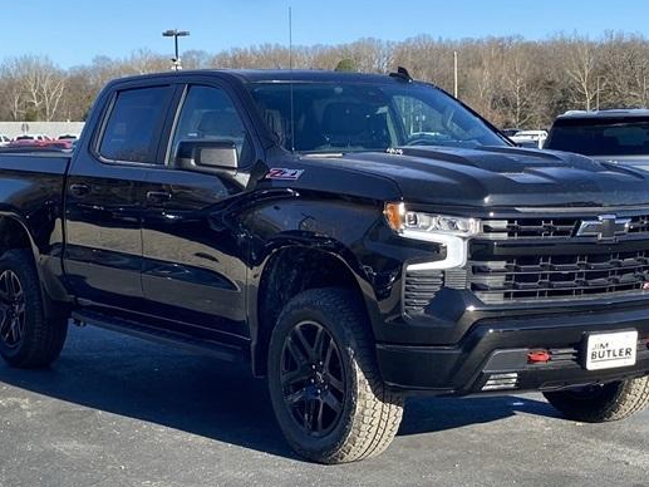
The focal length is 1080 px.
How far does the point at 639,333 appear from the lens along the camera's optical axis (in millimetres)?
5060

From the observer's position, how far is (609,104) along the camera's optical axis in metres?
65.3

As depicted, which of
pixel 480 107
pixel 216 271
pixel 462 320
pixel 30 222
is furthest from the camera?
pixel 480 107

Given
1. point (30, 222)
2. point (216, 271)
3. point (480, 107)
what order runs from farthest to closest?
point (480, 107) > point (30, 222) > point (216, 271)

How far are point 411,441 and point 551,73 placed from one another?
231ft

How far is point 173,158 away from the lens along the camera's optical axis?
248 inches

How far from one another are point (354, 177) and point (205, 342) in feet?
5.16

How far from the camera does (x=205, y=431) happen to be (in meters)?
6.03

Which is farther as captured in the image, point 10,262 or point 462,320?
point 10,262

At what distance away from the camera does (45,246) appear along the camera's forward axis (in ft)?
24.3

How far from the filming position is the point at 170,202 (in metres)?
6.14

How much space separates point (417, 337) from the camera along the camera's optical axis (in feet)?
15.6

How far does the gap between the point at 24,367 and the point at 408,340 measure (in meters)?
3.97

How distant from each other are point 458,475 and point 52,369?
12.3ft

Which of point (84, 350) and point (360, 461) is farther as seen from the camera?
point (84, 350)

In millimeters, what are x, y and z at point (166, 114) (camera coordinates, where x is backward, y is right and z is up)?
(-6523, -957, 779)

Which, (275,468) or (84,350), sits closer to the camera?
(275,468)

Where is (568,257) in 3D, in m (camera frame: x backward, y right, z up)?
(-4.93, 1.12, -0.07)

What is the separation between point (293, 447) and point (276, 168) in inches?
55.7

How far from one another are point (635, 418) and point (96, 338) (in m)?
4.66

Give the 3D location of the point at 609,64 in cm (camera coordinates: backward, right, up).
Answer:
(-6595, 1756, 1102)

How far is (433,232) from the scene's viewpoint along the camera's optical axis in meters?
4.77

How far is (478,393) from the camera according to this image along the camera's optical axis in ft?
15.9
